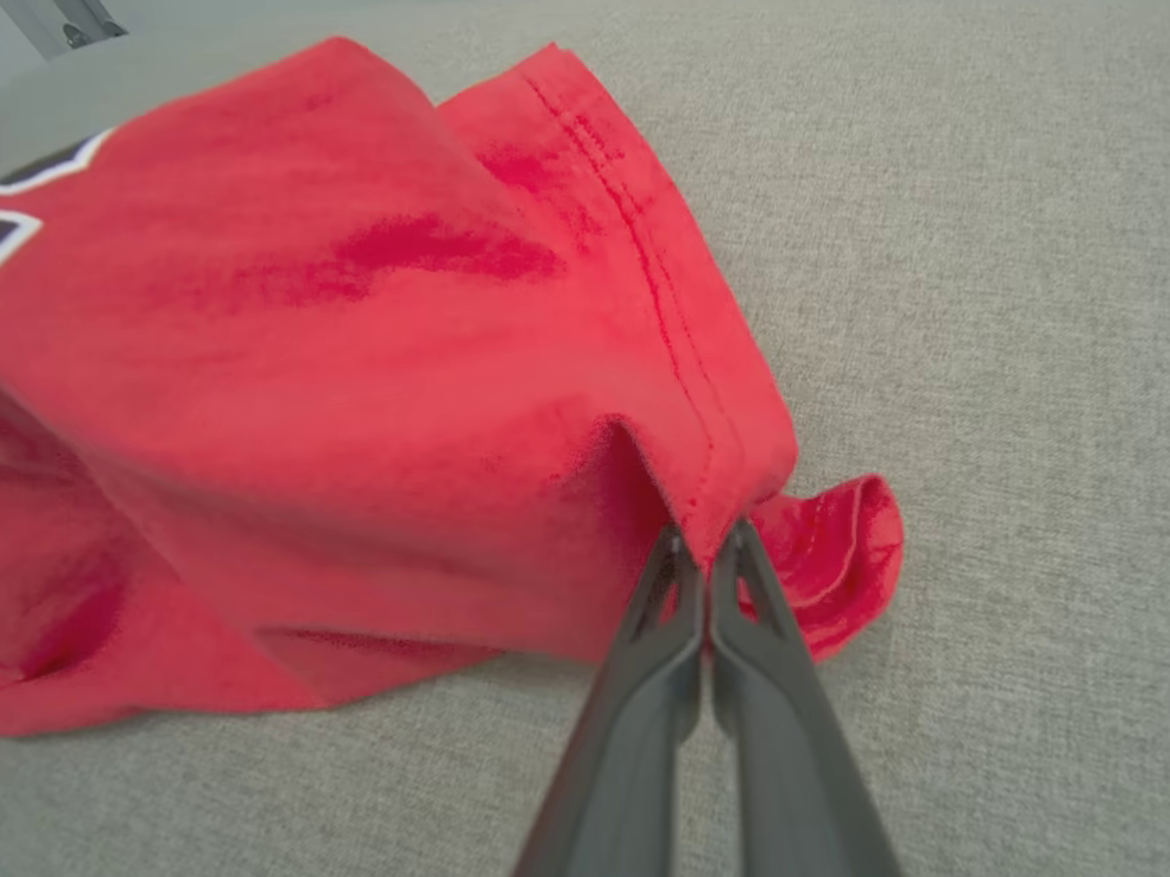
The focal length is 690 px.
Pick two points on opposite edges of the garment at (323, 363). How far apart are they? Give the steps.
Actual size ≈ 14.7 cm
Edge pixels: (288, 60), (362, 694)
Size in the image = √((362 − 288)² + (694 − 60)²) = 638 px
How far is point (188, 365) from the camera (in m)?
0.122
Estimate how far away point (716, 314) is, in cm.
17.9
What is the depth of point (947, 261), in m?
0.202
